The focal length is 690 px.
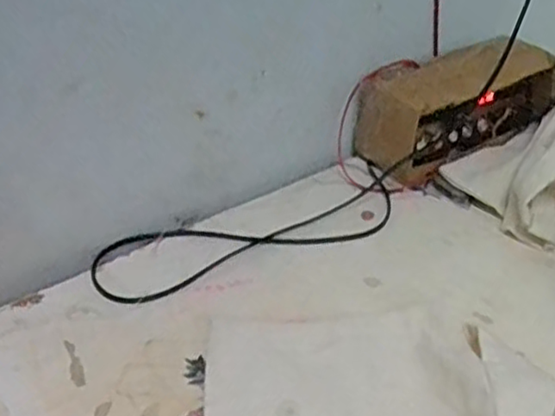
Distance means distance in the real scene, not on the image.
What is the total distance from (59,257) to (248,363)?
0.179 m

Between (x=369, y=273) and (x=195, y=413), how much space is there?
0.169m

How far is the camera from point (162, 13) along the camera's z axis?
0.484 meters

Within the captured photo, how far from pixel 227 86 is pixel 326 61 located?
88 mm

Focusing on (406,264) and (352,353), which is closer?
(352,353)

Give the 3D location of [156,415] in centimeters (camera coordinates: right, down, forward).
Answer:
(-7.3, 12.5, 41.7)

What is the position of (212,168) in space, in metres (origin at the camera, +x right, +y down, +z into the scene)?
(-0.053, -0.032, 0.564)

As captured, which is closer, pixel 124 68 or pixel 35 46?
pixel 35 46

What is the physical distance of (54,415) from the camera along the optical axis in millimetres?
418

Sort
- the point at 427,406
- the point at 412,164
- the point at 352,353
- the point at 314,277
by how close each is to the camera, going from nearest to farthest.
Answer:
the point at 427,406 → the point at 352,353 → the point at 314,277 → the point at 412,164

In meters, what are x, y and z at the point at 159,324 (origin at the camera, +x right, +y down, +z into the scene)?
(-0.080, 0.080, 0.475)

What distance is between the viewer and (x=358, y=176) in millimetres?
618

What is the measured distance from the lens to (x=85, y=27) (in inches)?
18.04

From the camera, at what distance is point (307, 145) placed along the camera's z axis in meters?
0.602

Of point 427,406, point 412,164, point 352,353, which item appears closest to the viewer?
point 427,406

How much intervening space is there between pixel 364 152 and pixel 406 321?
211 mm

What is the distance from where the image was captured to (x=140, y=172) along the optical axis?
0.535 meters

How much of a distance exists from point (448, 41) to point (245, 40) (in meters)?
0.234

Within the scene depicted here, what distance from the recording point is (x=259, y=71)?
545 millimetres

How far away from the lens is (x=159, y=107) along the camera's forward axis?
52.0 cm

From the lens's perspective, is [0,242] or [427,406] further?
[0,242]

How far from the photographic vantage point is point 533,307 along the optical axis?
481 mm

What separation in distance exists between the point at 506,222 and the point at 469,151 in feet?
0.330
